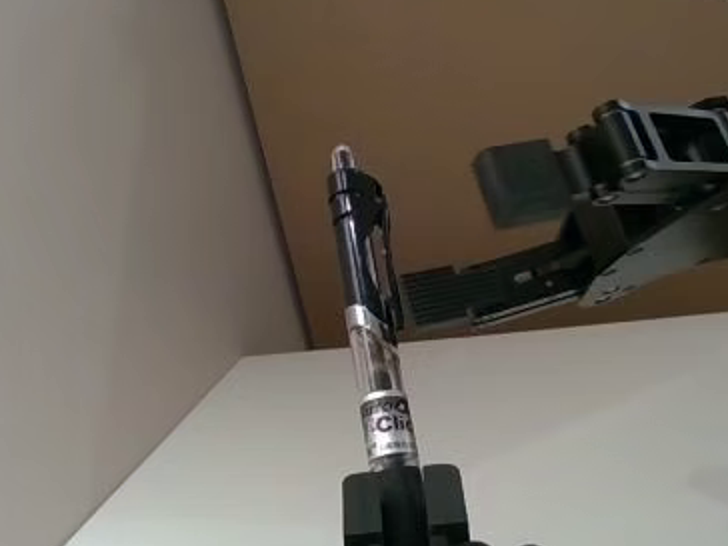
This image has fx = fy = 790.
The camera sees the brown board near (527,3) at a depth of 736 millimeters.
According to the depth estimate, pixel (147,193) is 739 millimeters from the camera.
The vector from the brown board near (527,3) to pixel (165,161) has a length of 381 millimeters.
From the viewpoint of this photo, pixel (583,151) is 177 millimeters away.
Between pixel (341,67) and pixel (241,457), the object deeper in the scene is pixel (341,67).
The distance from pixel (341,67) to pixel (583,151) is 681 millimeters.
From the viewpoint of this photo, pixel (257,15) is 839 millimeters away.
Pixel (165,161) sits 769 millimeters from the camera.
